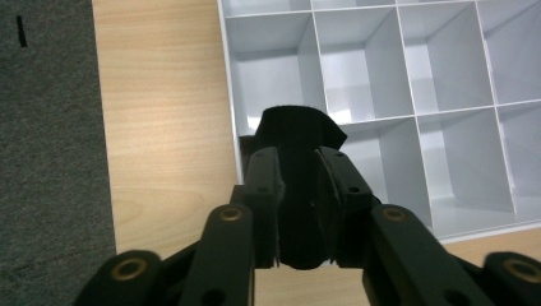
How far is the spot at pixel (160,87) from me, looking through this camera, in m?
Answer:
0.225
What's the camera's distance to the spot at pixel (338,31), in m?
Answer:
0.220
Give the depth of the spot at pixel (328,281) relative to the camera. Answer in m.
Answer:
0.231
The spot at pixel (169,171) is how far from the camera, in m?
Answer:
0.221
i need the depth for the spot at pixel (266,291)
Answer in m.
Answer:
0.225
Please determine whether the spot at pixel (29,213) is closer to the camera than the spot at pixel (346,72). Return a boolean.
Answer:
False
Now find how far the spot at pixel (346,72) is from the spot at pixel (29,213). Answer in m.
Answer:
0.973
I'm wondering how far the spot at pixel (169,171) is from the spot at pixel (328,281). Answer in m.
Answer:
0.160
